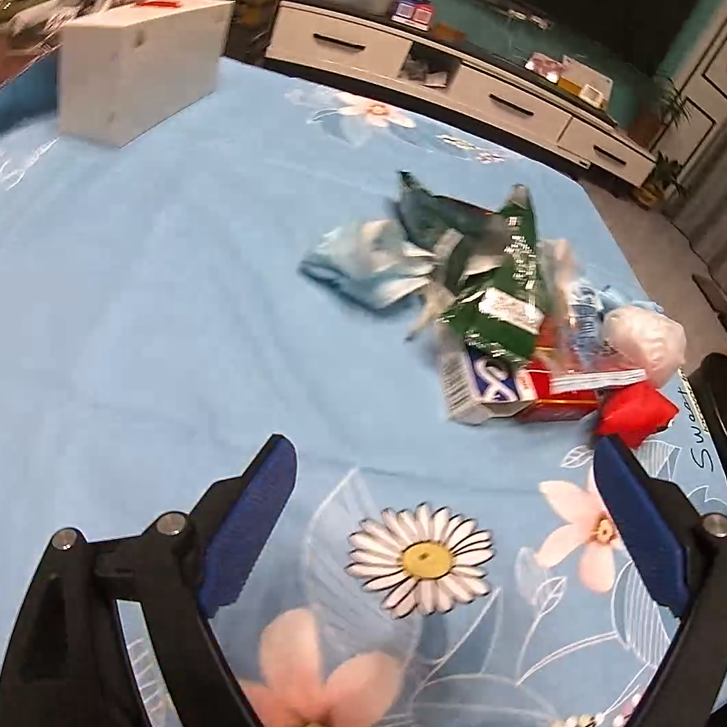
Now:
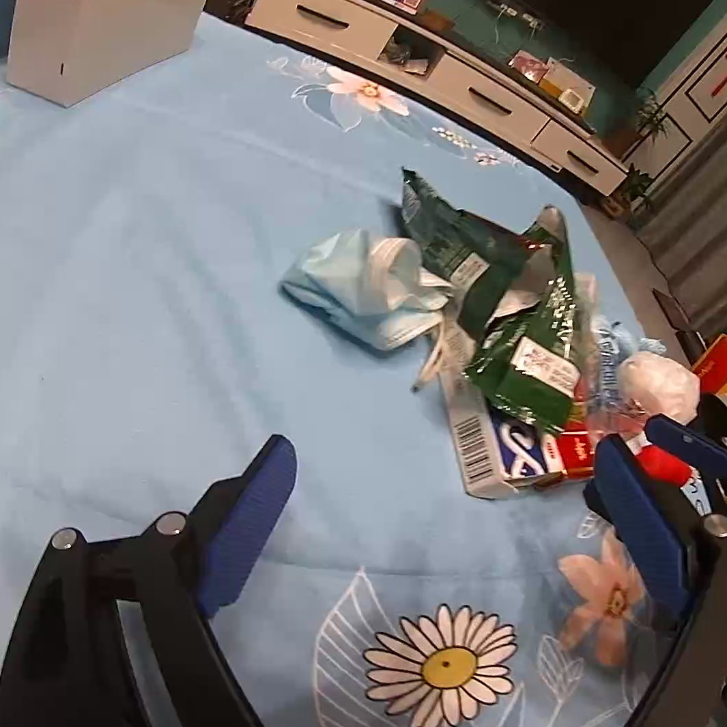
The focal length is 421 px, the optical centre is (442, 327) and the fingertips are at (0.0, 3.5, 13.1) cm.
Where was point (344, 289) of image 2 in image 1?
[345, 263]
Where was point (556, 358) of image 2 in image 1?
[520, 303]
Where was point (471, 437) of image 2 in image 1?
[453, 372]
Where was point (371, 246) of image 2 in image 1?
[362, 228]
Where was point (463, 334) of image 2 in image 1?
[448, 294]
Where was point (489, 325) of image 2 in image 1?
[463, 281]
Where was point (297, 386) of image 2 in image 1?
[312, 336]
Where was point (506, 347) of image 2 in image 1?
[476, 297]
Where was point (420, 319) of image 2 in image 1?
[408, 282]
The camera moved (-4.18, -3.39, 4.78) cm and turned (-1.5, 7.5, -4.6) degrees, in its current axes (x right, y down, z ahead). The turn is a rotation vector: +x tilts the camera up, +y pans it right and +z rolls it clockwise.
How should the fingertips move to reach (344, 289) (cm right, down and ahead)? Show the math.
In image 1: (345, 263)
Lens distortion: small
Without the rotation = (345, 263) rotated by (1.5, -7.5, 4.6) degrees = (291, 239)
Disparity in x = 291 - 344 = -53 px
Pixels from centre = 291 - 442 = -151 px
Depth = (focal length × move right - pixels from centre × move ahead) / disparity = (421 × (-4.18) - (-151) × 4.78) / (-53) = (-1759.78 - (-721.78)) / (-53) = -1038 / (-53) = 19.6 cm
Right of the camera = (x - centre x) × depth / focal length = (344 - 442) × 19.6 / 421 = -4.6 cm
Down from the camera = (y - centre y) × depth / focal length = (289 - 327) × 19.6 / 421 = -1.8 cm
Offset = (right, down, depth) - fingertips = (-4.6, -1.8, 19.6) - (0.0, 3.5, 13.1) = (-4.6, -5.3, 6.5) cm
Between the fingers? no
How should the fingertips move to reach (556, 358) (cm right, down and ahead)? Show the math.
In image 1: (520, 303)
Lens distortion: small
Without the rotation = (520, 303) rotated by (1.5, -7.5, 4.6) degrees = (466, 296)
Disparity in x = 466 - 556 = -90 px
Pixels from centre = 466 - 442 = 24 px
Depth = (focal length × move right - pixels from centre × move ahead) / disparity = (421 × (-4.18) - 24 × 4.78) / (-90) = (-1759.78 - 114.72) / (-90) = -1874.5 / (-90) = 20.8 cm
Right of the camera ≈ 5.8 cm
Down from the camera ≈ 1.6 cm
Offset = (right, down, depth) - fingertips = (5.8, 1.6, 20.8) - (0.0, 3.5, 13.1) = (5.8, -1.9, 7.7) cm
Between the fingers? no
